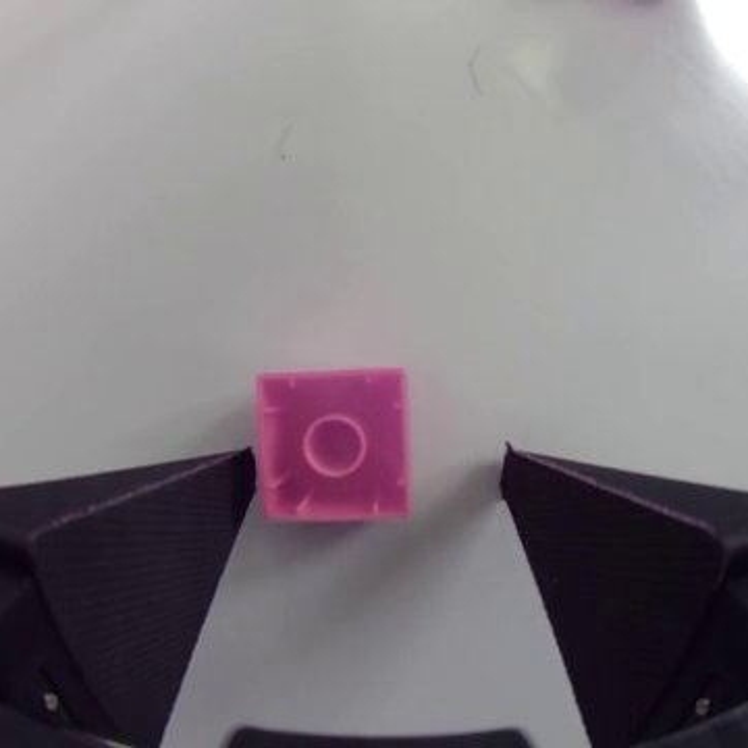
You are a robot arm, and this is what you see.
| depth reading for the red brick at pixel column 335, row 441 | 9.6 cm |
| true width of the red brick at pixel column 335, row 441 | 3.2 cm |
